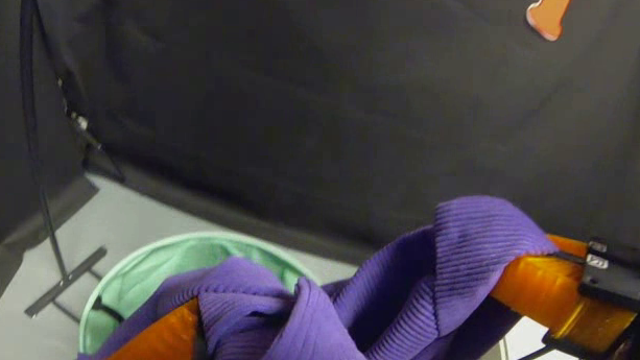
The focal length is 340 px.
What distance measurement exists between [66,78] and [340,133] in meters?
0.816

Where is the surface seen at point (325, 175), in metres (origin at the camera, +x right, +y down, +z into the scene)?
(0.017, -0.014, 1.006)

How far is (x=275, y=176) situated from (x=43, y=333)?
0.876 meters

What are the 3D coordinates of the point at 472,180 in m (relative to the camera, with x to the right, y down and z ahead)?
(0.462, 0.008, 0.928)

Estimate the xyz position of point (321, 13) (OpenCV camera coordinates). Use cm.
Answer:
(2.7, -44.1, 70.3)

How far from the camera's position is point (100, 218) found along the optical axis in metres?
0.851

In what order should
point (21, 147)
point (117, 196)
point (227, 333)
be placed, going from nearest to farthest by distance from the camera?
point (227, 333) → point (21, 147) → point (117, 196)

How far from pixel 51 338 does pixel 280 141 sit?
0.918 meters

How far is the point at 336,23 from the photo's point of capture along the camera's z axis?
723 mm

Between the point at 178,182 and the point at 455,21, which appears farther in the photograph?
the point at 178,182

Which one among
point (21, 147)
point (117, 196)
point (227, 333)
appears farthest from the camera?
point (117, 196)

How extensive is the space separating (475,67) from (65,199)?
1235 millimetres

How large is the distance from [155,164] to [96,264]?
41.6cm

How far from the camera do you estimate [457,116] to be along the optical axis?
83.0 centimetres

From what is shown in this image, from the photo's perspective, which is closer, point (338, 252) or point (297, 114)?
point (297, 114)

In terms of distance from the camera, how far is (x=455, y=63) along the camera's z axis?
74.6 centimetres

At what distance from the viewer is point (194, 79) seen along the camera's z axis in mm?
800

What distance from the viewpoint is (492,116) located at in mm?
800

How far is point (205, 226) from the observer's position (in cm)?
99.7

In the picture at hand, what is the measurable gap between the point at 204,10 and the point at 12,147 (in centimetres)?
63.8

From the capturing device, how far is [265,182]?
3.368 ft

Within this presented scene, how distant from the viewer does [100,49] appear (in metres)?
0.723

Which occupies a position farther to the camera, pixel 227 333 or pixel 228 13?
pixel 228 13
